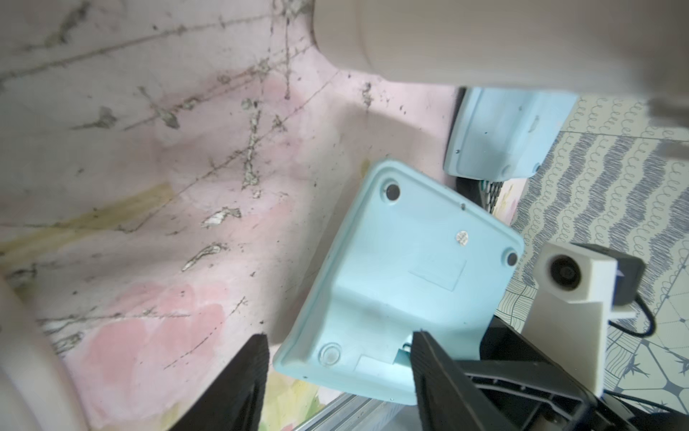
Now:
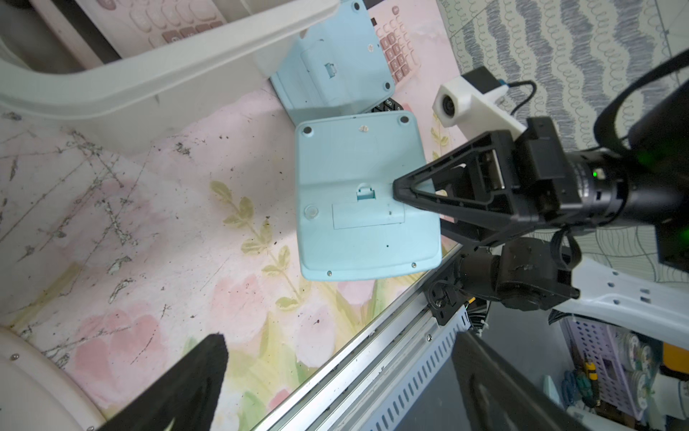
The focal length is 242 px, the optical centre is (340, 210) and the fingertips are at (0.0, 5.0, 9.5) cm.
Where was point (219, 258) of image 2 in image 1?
[322, 259]
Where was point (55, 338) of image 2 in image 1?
[74, 301]
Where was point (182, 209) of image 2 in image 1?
[325, 176]
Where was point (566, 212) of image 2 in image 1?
out of view
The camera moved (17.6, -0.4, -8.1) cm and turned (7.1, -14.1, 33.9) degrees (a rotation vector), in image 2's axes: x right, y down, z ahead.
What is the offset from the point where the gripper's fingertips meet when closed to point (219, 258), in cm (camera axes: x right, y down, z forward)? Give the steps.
Same point in image 1: (322, 259)
Lens distortion: small
With the camera's turn undone = (322, 259) rotated by (-7.1, 14.1, -33.9) degrees = (421, 275)
Parallax in x = 421 - 219 = 202 px
Pixels from centre = 421 - 340 = 81 px
Depth = (focal length * move right - pixels from centre * move ahead) / parallax = (242 * 17.6 - 81 * (-8.1)) / 202 = (4259.2 - (-656.1)) / 202 = 4915.3 / 202 = 24.3 cm
Right of the camera ~ -12.1 cm
Down from the camera ~ 4.5 cm
Offset = (right, down, depth) - fingertips = (-12.1, 4.5, 24.3) - (0.0, 5.0, 9.5) = (-12.1, -0.5, 14.8) cm
If I closed now, would that point be between the fingertips? no
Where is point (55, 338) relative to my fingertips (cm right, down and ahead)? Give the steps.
Same point in image 1: (74, 301)
Lens distortion: small
With the camera's turn undone = (74, 301) rotated by (-7.1, 14.1, -33.9) degrees = (249, 423)
Parallax in x = 249 - 55 = 194 px
Pixels from centre = 249 - 340 = -91 px
Depth = (focal length * move right - pixels from centre * move ahead) / parallax = (242 * 17.6 - (-91) * (-8.1)) / 194 = (4259.2 - 737.1) / 194 = 3522.1 / 194 = 18.2 cm
Right of the camera ~ -21.4 cm
Down from the camera ~ 9.0 cm
Offset = (right, down, depth) - fingertips = (-21.4, 9.0, 18.2) - (0.0, 5.0, 9.5) = (-21.4, 4.0, 8.7) cm
If I closed now, would that point be between the fingertips? no
